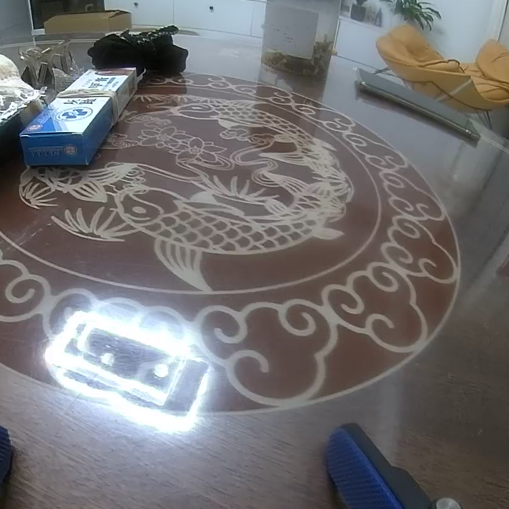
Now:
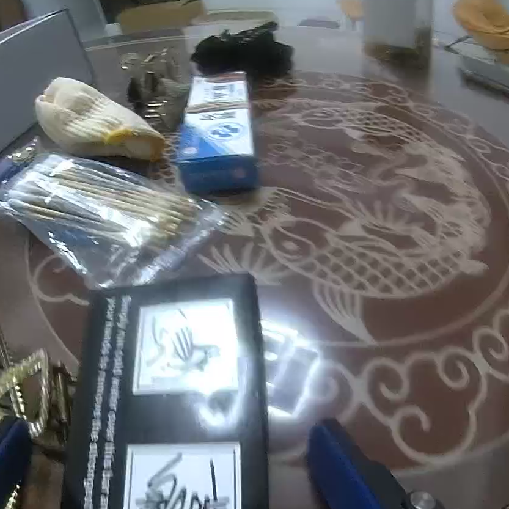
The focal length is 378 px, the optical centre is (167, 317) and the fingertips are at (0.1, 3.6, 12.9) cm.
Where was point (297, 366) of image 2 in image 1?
[127, 310]
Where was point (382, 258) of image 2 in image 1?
[230, 222]
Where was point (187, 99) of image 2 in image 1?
[66, 87]
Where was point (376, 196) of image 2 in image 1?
[234, 173]
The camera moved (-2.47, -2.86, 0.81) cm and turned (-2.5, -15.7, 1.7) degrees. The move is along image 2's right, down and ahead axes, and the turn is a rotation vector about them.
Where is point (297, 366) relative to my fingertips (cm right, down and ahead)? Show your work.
In image 1: (127, 310)
Lens distortion: small
Corrected for the turn = (127, 310) rotated by (2.5, 15.7, -1.7) degrees = (231, 293)
Parallax in y = 293 - 366 = -73 px
Pixels from centre = 293 - 317 = -24 px
Depth = (focal length × move down - pixels from centre × move ahead) / parallax = (378 × (-2.86) - (-24) × 0.81) / (-73) = (-1081.08 - (-19.44)) / (-73) = -1061.64 / (-73) = 14.5 cm
Right of the camera ≈ 5.2 cm
Down from the camera ≈ 2.0 cm
Offset = (right, down, depth) - fingertips = (5.2, 2.0, 14.5) - (0.1, 3.6, 12.9) = (5.1, -1.6, 1.6) cm
Between the fingers? no
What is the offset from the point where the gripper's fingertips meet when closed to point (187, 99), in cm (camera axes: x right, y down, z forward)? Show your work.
In image 1: (66, 87)
Lens distortion: too large to triangulate
Depth by eye ≈ 25.7 cm
Right of the camera ≈ 1.5 cm
Down from the camera ≈ -16.8 cm
Offset = (right, down, depth) - fingertips = (1.5, -16.8, 25.7) - (0.1, 3.6, 12.9) = (1.4, -20.4, 12.8) cm
Between the fingers? no
